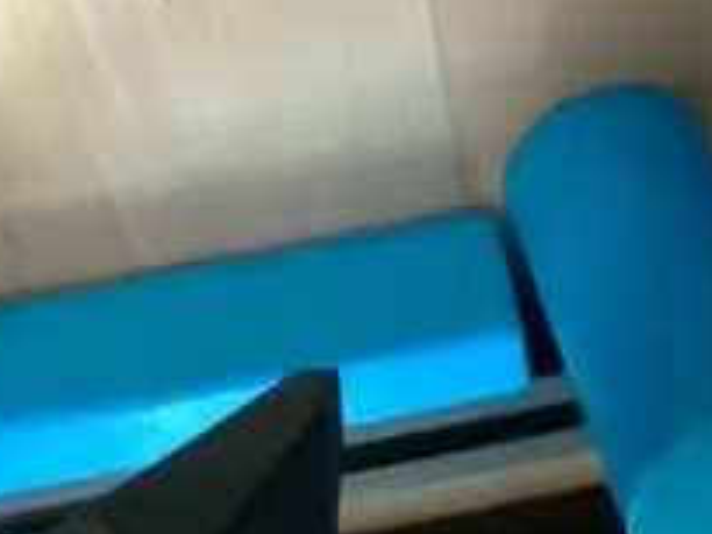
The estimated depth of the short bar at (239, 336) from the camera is 15.8 centimeters.
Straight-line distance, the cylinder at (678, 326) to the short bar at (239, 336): 6.2 centimeters.
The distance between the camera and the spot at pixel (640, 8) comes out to 15.2 centimeters.
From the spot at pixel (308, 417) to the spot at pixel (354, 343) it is 6.2 centimeters.
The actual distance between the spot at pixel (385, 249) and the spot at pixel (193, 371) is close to 3.2 centimeters.
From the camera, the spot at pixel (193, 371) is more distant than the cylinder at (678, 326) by 3.3 centimeters.
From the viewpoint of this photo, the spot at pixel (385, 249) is 16.5 centimeters away.
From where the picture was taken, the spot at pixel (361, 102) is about 15.7 centimeters away.
